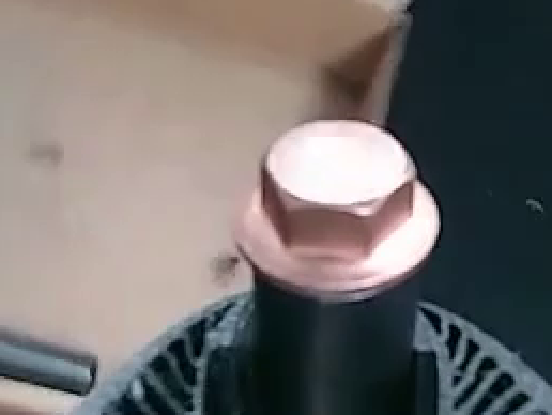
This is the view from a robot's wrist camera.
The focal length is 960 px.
[request] Range to the black sleeve at pixel (326, 407)? I need it in mm. Just the number.
[reply] 117
[request] Range to pixel (144, 35)? I need it in mm. Just the number.
[reply] 344
[request] Range to pixel (236, 161)? I need it in mm. Just the number.
[reply] 327
[request] Range to the copper bolt at pixel (347, 210)? I need it in mm. Just the number.
[reply] 100
[request] Range to pixel (28, 349)? I need it in mm. Just the number.
[reply] 275
[request] Range to pixel (187, 31)? I need it in mm. Just the number.
[reply] 346
